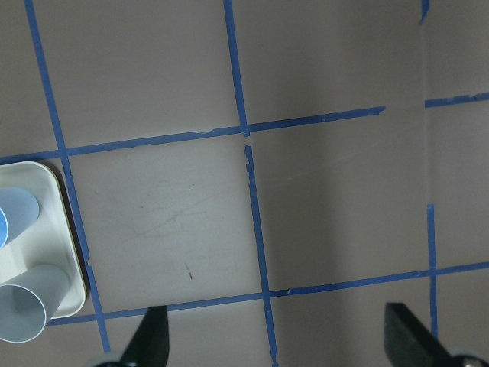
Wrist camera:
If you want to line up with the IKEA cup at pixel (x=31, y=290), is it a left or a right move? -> left
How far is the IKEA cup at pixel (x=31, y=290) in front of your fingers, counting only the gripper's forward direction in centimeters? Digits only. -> 25.1
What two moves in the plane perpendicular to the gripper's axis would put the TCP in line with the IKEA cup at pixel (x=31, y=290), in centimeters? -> 26.8 to the left; 9.5 down
